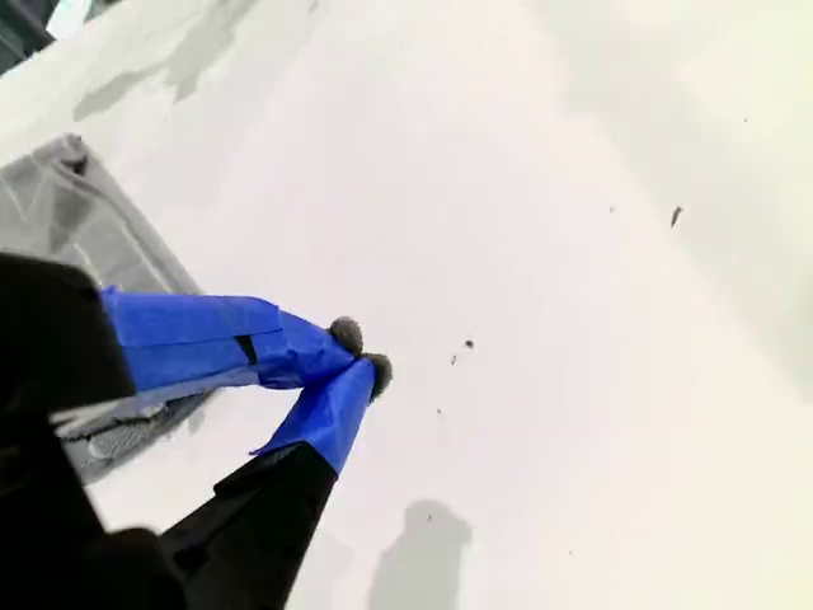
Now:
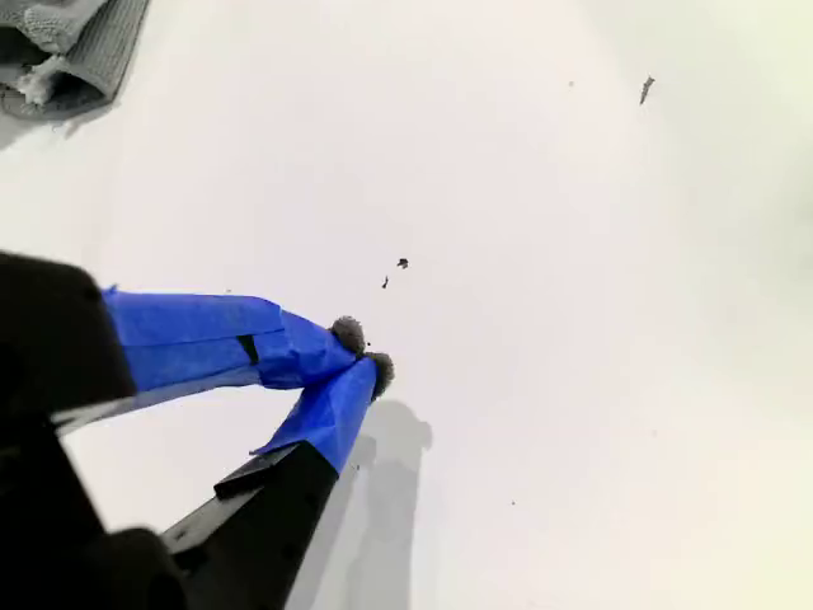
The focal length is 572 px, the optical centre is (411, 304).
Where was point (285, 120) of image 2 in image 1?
[363, 211]
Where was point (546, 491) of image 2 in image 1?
[604, 543]
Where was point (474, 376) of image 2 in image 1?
[536, 440]
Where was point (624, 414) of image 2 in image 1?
[671, 477]
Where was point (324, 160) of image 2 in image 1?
[399, 247]
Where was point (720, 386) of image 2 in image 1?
[754, 455]
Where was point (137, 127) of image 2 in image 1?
[231, 212]
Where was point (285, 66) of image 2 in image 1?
[363, 165]
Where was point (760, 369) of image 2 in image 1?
[787, 440]
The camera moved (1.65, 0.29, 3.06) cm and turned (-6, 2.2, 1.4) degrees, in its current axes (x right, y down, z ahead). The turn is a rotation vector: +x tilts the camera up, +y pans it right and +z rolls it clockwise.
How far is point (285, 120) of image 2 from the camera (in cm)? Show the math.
Same point in image 1: (363, 211)
Lens distortion: small
Without the rotation = (363, 211) rotated by (6, -2.2, -1.4) degrees = (336, 149)
Disparity in x = 336 - 285 = 51 px
Pixels from centre = 336 - 411 = -75 px
Depth = (focal length * move right - pixels from centre * move ahead) / disparity = (572 * 1.65 - (-75) * 3.06) / 51 = (943.8 - (-229.5)) / 51 = 1173.3 / 51 = 23.0 cm
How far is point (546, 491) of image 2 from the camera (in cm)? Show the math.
Same point in image 1: (604, 543)
Lens distortion: small
Without the rotation = (604, 543) rotated by (6, -2.2, -1.4) degrees = (578, 469)
Disparity in x = 578 - 546 = 32 px
Pixels from centre = 578 - 411 = 167 px
Depth = (focal length * move right - pixels from centre * move ahead) / disparity = (572 * 1.65 - 167 * 3.06) / 32 = (943.8 - 511.02) / 32 = 432.78 / 32 = 13.5 cm
